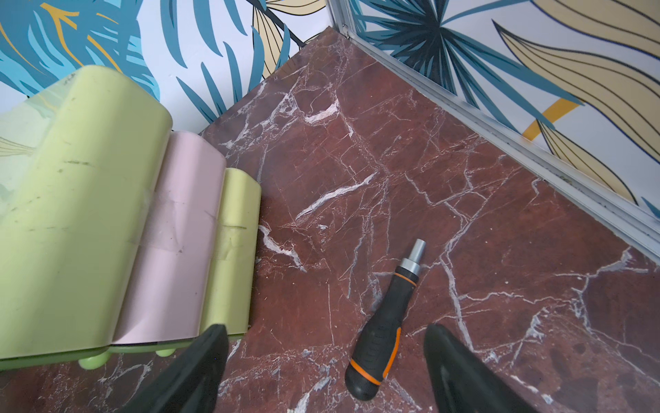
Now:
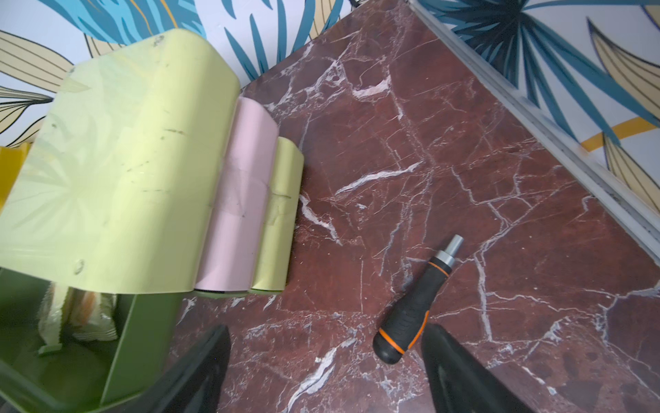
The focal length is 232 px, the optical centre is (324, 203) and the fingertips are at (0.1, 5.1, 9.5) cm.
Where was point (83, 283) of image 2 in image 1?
out of view
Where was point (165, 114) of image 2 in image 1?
[66, 145]
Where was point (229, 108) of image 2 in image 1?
[156, 139]
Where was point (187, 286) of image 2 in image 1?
[97, 340]
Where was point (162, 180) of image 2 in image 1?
[57, 216]
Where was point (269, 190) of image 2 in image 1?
[217, 221]
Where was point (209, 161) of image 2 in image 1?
[128, 193]
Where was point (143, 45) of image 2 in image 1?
[55, 86]
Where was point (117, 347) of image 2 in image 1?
out of view
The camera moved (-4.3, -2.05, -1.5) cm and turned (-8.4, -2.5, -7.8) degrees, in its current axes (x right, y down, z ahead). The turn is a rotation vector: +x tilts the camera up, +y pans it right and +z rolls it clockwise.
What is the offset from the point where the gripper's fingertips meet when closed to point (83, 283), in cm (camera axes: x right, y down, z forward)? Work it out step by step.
Same point in image 1: out of view, so can't triangulate
Depth ≈ 14.2 cm
Right of the camera ≈ -14.8 cm
Down from the camera ≈ 4.6 cm
Offset = (right, down, depth) - fingertips = (-14.8, 4.6, 14.2) - (0.1, 5.1, 9.5) = (-14.9, -0.5, 4.7) cm
Would closing now pinch that exact spot? no
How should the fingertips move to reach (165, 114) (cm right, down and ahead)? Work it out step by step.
Same point in image 1: (66, 145)
Lens distortion: small
Corrected for the turn = (66, 145) rotated by (8.4, 2.5, 7.8) degrees = (86, 76)
Shift in x = 86 - 165 = -79 px
Pixels from centre = 86 - 324 = -238 px
Depth = (focal length · move right - pixels from centre · move ahead) / shift = (232 · (-4.3) - (-238) · (-1.5)) / (-79) = (-997.6 - 357) / (-79) = -1354.6 / (-79) = 17.1 cm
Right of the camera ≈ -11.7 cm
Down from the camera ≈ -6.2 cm
Offset = (right, down, depth) - fingertips = (-11.7, -6.2, 17.1) - (0.1, 5.1, 9.5) = (-11.8, -11.3, 7.6) cm
Would closing now pinch that exact spot? no
